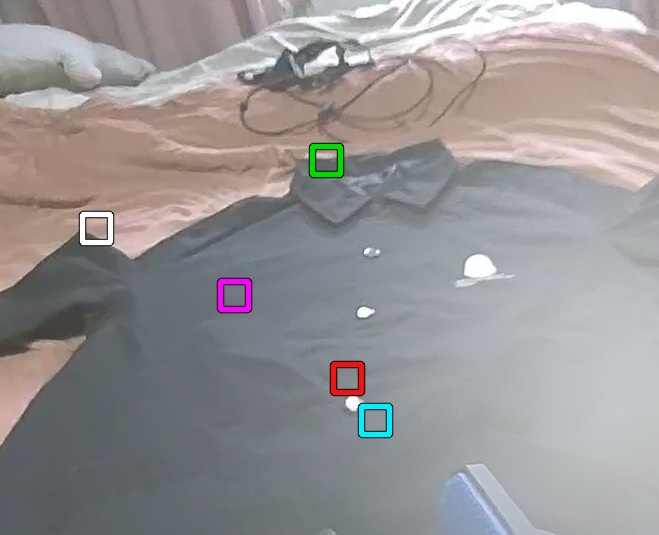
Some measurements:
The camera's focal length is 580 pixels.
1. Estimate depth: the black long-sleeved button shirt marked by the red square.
roughly 39.6 cm
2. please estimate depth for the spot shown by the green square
roughly 72.7 cm
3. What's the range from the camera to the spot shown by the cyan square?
roughly 35.2 cm
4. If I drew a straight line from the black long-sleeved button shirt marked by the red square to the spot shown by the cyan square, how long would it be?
roughly 5.0 cm
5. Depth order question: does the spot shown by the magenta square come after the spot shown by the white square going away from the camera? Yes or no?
no
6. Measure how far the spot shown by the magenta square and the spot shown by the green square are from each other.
roughly 27.2 cm
